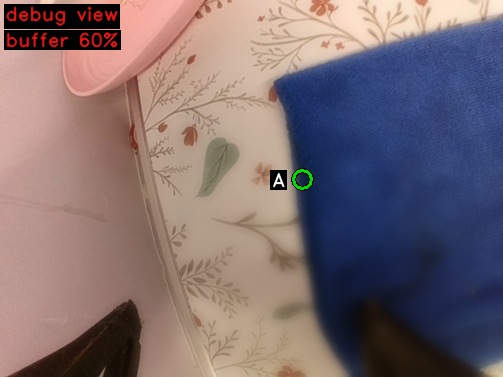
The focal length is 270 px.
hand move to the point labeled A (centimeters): 2.1 right, 4.3 up, 3.5 forward
